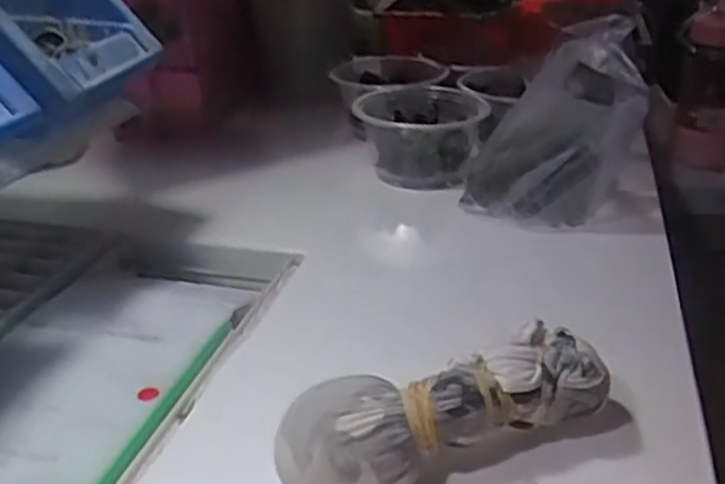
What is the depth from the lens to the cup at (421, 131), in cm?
65.8
